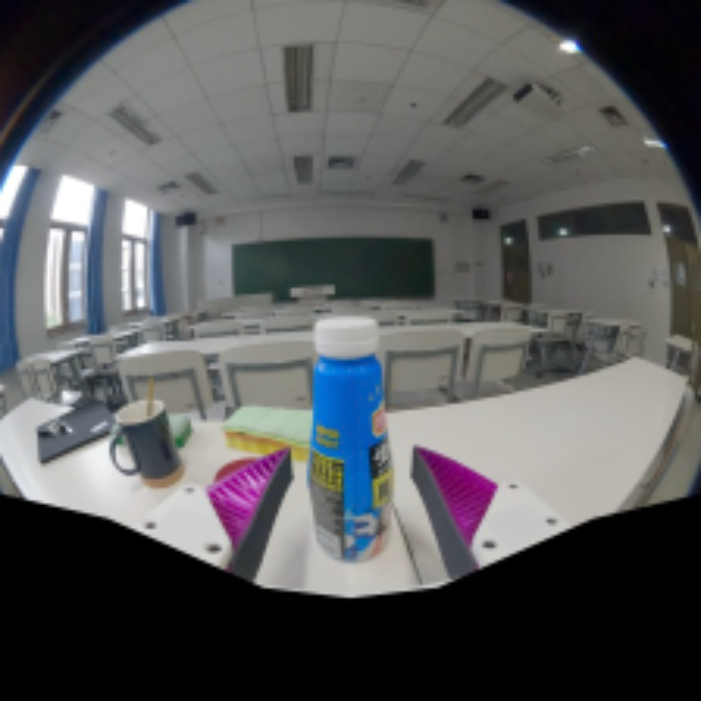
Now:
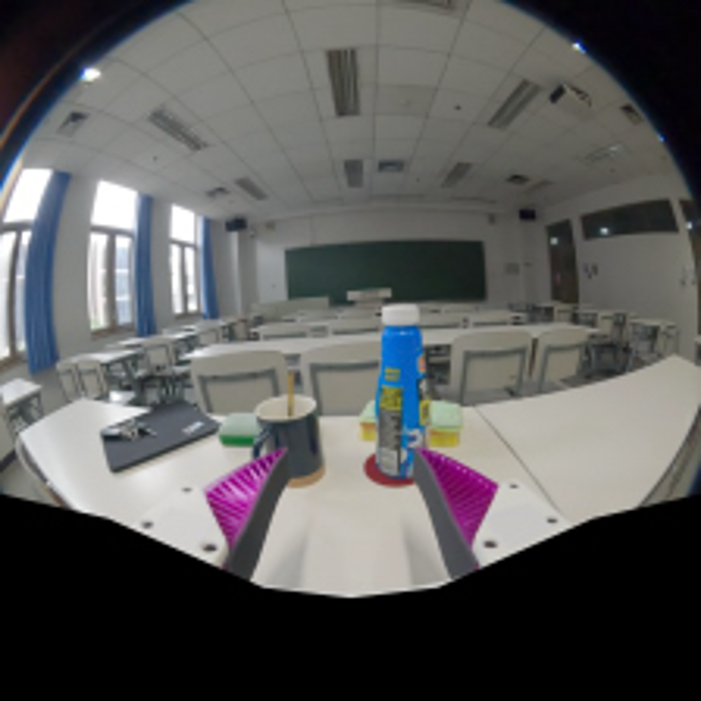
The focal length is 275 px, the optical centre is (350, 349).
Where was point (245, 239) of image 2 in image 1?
[195, 234]
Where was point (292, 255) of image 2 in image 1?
[239, 250]
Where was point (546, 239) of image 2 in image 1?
[499, 238]
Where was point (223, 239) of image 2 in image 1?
[173, 234]
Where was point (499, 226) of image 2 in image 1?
[450, 225]
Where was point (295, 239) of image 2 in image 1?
[243, 235]
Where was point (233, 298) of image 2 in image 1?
[180, 295]
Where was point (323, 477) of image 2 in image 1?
[178, 481]
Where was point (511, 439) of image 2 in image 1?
hidden
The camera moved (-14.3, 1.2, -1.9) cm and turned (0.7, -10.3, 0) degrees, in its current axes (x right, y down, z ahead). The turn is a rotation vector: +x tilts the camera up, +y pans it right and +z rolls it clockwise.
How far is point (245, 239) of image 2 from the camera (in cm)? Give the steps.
In image 1: (195, 234)
Lens distortion: too large to triangulate
Depth by eye ≈ 617.7 cm
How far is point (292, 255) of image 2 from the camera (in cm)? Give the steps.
In image 1: (239, 250)
Lens distortion: too large to triangulate
Depth by eye ≈ 631.1 cm
